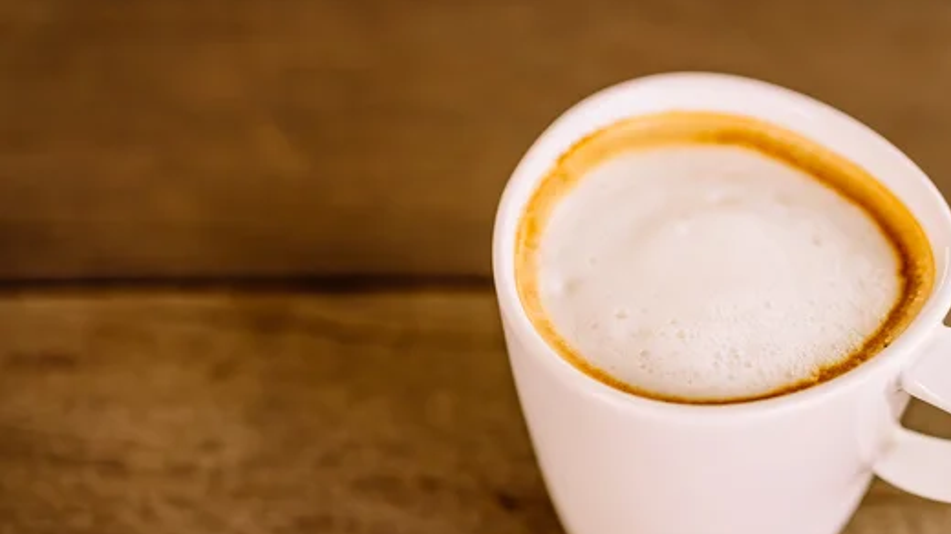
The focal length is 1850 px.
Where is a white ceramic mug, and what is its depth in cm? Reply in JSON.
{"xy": [758, 452], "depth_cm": 33.1}
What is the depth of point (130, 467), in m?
0.402
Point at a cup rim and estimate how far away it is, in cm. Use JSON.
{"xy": [730, 408], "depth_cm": 32.5}
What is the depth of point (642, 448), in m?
0.333
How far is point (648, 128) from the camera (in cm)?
39.0
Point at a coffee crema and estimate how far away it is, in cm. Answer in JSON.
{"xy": [717, 258], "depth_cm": 35.9}
